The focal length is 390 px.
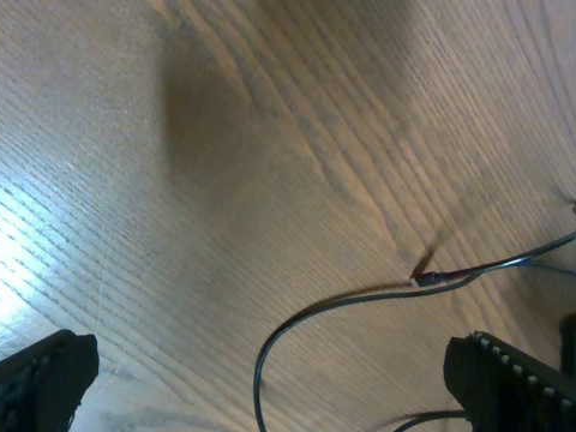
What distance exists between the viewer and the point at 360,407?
330mm

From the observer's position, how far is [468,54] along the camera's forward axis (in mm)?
298

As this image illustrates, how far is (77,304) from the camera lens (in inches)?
8.91

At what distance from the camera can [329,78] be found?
0.848 feet

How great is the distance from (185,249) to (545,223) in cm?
33.2

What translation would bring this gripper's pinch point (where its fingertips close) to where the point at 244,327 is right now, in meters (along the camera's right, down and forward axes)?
(-0.026, 0.044, 0.177)

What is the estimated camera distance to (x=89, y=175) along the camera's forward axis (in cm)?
21.5

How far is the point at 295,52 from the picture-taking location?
246mm

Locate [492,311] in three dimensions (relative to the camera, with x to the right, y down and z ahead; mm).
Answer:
(190, 89, 368)

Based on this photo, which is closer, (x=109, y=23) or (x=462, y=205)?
(x=109, y=23)

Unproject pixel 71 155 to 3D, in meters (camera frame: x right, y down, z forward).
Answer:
(-0.119, -0.033, 0.209)

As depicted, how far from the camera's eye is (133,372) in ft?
0.81

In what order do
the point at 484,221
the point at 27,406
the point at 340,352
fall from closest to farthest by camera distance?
the point at 27,406
the point at 340,352
the point at 484,221

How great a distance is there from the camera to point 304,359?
11.71 inches

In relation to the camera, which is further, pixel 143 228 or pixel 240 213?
pixel 240 213

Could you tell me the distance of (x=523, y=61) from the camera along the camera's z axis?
12.61 inches

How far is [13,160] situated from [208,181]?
105 millimetres

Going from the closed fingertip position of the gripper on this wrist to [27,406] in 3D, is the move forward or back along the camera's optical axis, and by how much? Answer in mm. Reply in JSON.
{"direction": "back", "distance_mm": 21}

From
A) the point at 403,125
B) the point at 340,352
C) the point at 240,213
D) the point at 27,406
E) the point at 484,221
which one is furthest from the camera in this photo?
the point at 484,221

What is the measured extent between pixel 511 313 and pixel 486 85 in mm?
216

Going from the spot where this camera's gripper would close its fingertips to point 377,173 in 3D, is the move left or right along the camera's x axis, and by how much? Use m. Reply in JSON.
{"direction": "right", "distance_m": 0.070}

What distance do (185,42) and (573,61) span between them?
0.33m

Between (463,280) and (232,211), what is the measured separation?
21.9 centimetres

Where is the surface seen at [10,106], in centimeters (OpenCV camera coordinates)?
(-14.3, -5.7, 19.4)

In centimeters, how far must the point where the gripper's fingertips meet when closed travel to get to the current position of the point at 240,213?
16.5

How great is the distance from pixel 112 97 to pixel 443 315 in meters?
0.31

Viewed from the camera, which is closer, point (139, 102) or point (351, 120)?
point (139, 102)
